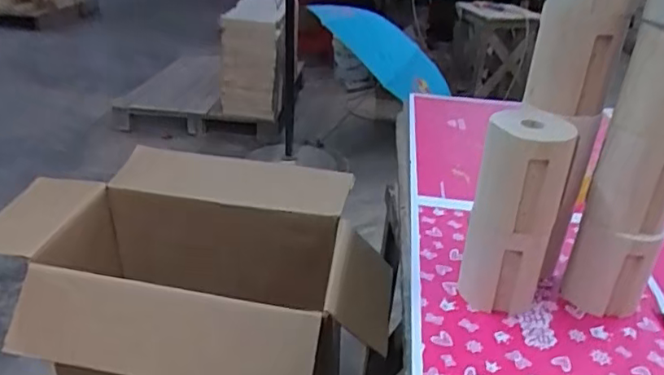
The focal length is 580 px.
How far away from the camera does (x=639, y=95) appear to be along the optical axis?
0.544 metres

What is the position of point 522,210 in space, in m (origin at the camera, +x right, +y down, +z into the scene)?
(0.185, 0.023, 0.559)

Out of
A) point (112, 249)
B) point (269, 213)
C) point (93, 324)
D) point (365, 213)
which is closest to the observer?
point (93, 324)

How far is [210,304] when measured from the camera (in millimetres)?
794

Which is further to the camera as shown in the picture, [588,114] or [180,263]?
[180,263]

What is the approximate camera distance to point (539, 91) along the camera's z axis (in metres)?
0.592

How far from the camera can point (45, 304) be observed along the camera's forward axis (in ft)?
2.709

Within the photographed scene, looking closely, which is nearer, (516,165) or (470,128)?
(516,165)

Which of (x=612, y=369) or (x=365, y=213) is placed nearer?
(x=612, y=369)

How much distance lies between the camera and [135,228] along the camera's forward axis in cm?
108.9

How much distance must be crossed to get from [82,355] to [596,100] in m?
0.734

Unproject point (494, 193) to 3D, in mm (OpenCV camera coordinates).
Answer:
(165, 6, 584)

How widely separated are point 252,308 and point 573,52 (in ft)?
1.653

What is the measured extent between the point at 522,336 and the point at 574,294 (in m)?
0.094

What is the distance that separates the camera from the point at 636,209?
0.562 m

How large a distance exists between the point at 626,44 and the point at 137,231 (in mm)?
872

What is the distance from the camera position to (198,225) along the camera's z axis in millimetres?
1050

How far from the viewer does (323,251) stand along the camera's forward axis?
1.015 meters

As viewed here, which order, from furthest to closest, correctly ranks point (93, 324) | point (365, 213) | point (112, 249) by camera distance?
point (365, 213)
point (112, 249)
point (93, 324)

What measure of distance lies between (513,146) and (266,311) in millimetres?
405

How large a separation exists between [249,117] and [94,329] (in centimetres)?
216.5

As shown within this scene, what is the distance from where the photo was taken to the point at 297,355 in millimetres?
752

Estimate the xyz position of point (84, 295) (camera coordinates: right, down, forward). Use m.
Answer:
(-0.357, 0.155, 0.830)
